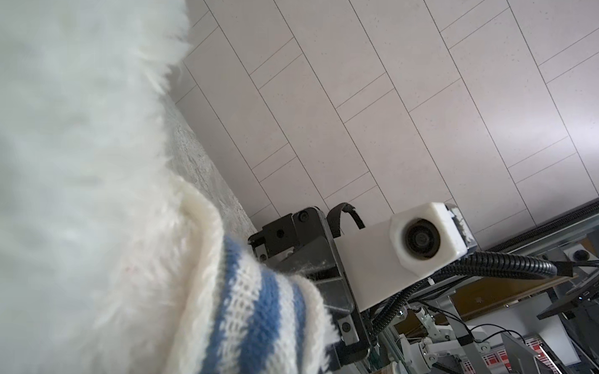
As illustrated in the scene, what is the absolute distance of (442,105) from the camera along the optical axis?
0.635 m

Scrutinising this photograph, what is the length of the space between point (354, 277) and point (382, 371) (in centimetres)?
64.6

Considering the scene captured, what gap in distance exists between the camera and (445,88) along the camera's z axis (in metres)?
0.627

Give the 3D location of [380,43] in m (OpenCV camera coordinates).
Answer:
(0.174, -0.289, 0.628)

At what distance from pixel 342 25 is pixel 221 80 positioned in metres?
0.305

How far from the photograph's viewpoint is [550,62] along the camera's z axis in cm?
58.5

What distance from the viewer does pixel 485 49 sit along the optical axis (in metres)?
0.599

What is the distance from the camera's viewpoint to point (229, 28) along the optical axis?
2.202 ft

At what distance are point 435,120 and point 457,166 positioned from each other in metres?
0.113

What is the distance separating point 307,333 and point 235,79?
69.5 centimetres

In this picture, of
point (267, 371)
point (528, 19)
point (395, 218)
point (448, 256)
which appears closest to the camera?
point (267, 371)

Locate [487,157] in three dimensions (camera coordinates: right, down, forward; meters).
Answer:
(0.420, -0.059, 0.643)

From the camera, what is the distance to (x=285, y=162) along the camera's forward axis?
0.722 m

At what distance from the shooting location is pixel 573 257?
60.6 centimetres

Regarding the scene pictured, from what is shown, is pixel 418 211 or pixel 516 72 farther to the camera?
pixel 516 72

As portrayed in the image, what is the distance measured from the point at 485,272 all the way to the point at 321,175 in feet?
1.768

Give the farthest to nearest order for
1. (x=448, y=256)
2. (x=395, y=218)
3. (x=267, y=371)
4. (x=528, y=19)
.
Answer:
(x=528, y=19), (x=395, y=218), (x=448, y=256), (x=267, y=371)

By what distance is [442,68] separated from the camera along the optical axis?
0.619 meters

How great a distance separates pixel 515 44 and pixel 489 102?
0.107m

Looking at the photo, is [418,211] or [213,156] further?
[213,156]

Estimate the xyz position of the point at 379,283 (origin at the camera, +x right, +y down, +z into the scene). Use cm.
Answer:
(5.1, 5.9, 18.0)

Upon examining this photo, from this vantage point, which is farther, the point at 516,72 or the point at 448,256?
the point at 516,72

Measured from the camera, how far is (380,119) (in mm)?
662
